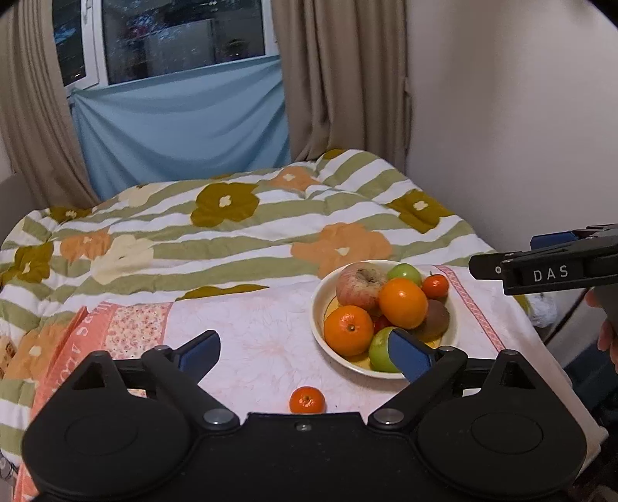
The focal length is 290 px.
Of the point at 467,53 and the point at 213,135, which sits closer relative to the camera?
the point at 467,53

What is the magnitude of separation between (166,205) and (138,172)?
54.0cm

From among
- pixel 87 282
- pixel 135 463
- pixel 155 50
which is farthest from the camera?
pixel 155 50

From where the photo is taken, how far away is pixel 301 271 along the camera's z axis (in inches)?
29.06

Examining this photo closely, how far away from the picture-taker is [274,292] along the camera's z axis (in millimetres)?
442

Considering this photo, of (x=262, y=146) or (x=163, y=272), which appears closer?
(x=163, y=272)

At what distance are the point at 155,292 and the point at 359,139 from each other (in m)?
1.124

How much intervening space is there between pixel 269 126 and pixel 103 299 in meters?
1.159

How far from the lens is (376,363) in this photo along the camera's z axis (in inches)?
11.58

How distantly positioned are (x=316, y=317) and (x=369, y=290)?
7.4 cm

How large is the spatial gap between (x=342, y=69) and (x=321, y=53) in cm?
12.9

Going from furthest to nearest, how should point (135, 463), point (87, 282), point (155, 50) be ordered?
point (155, 50), point (87, 282), point (135, 463)

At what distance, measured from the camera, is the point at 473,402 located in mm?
60

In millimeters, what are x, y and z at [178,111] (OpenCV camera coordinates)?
(-638, -799, 1215)

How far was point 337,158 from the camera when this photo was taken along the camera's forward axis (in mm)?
1189

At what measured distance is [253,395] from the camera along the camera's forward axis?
0.992ft

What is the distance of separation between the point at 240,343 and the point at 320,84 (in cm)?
114.0

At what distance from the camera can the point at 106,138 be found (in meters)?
1.160

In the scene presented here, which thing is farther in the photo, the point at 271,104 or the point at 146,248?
the point at 271,104

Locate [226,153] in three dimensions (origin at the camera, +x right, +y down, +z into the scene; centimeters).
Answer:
(-40.9, -61.1, 141.3)

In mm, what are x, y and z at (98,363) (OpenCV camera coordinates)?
(-71, 33, 78)

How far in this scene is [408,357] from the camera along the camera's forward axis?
116mm

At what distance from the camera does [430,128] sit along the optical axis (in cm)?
115.8
